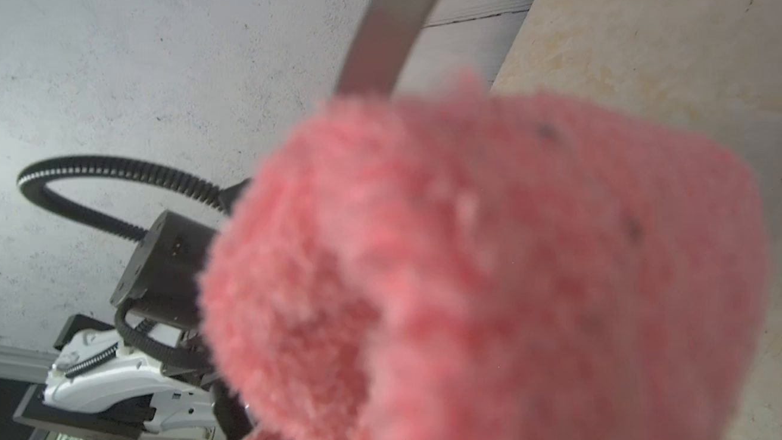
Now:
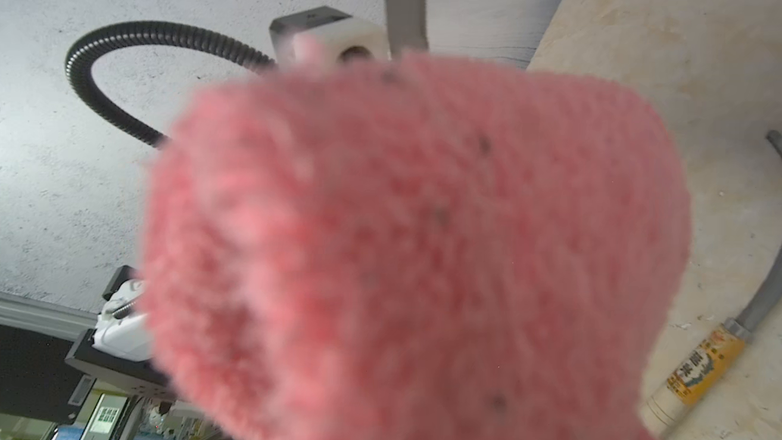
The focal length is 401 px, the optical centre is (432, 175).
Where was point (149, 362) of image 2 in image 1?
[108, 410]
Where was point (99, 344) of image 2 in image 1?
[49, 401]
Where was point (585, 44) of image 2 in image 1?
[535, 84]
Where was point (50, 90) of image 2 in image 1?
[2, 136]
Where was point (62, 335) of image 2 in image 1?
[19, 377]
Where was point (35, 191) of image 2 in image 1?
out of view
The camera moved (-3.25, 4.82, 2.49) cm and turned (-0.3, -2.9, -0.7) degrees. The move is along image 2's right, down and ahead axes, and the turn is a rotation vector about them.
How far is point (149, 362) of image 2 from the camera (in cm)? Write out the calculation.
In image 1: (108, 410)
Lens distortion: small, but non-square pixels can throw off triangulation
Estimated depth: about 39.6 cm
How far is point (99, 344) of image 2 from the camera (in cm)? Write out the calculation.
In image 1: (49, 401)
Lens distortion: small, but non-square pixels can throw off triangulation
Estimated depth: about 36.9 cm
